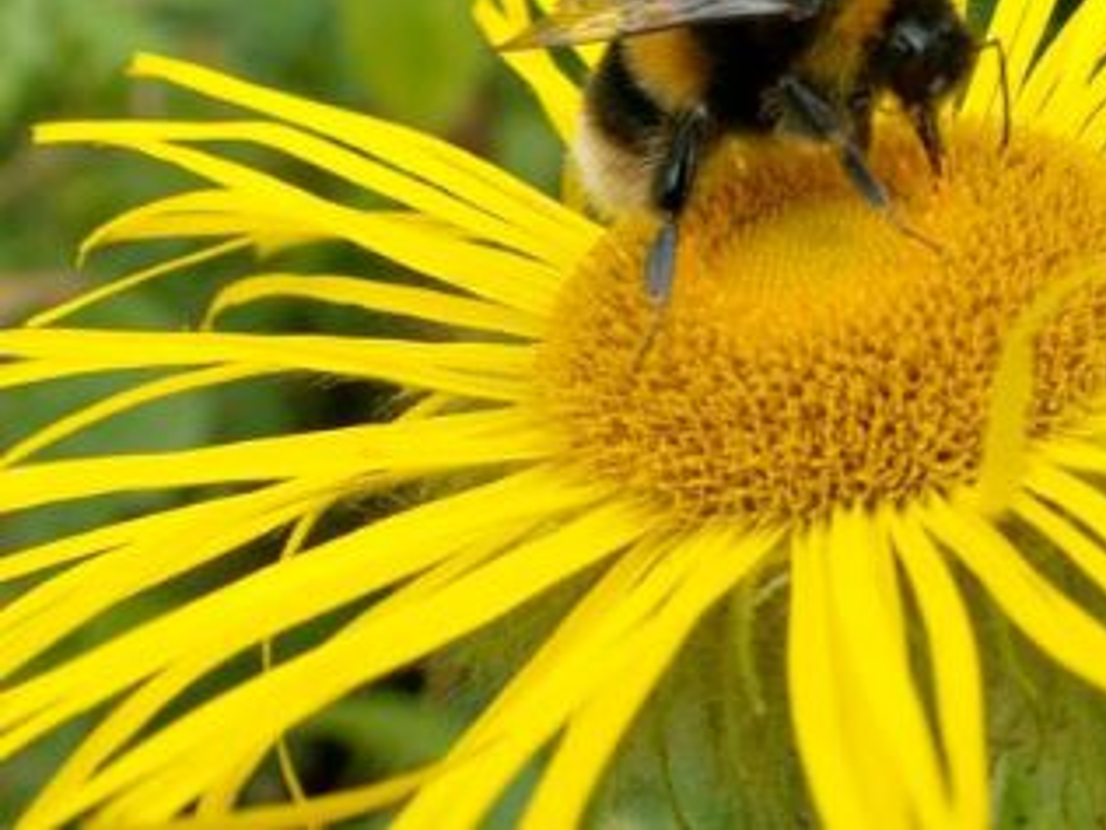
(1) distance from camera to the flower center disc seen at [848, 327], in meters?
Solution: Around 0.177m.
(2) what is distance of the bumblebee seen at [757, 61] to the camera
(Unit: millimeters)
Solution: Roughly 189mm from the viewpoint.
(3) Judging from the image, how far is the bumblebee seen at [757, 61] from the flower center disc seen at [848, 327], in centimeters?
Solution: Somewhere around 1.8cm.
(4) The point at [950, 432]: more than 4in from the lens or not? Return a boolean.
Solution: true
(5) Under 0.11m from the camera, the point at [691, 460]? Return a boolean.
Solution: false
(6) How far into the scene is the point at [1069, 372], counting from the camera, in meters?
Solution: Close to 0.175m.
